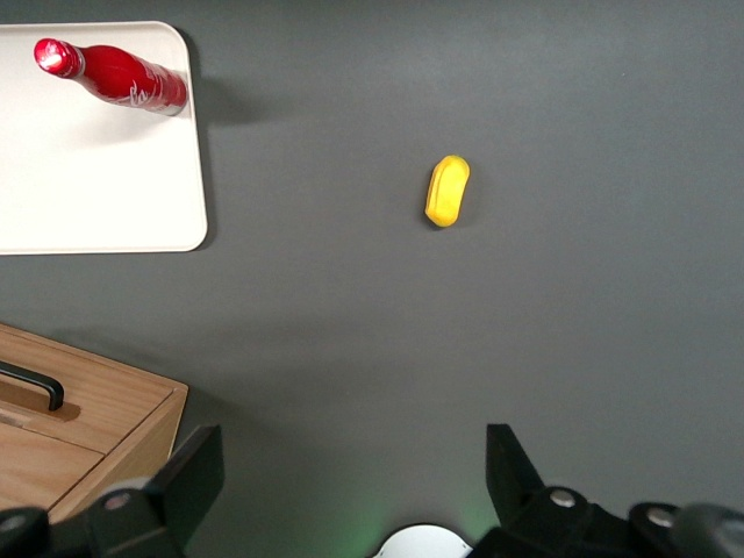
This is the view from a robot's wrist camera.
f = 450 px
In order to be centred horizontally, the coke bottle would have to be shifted to the right.
In this shot, the vertical image direction of the tray at (101, 177) with respect to the coke bottle is down.
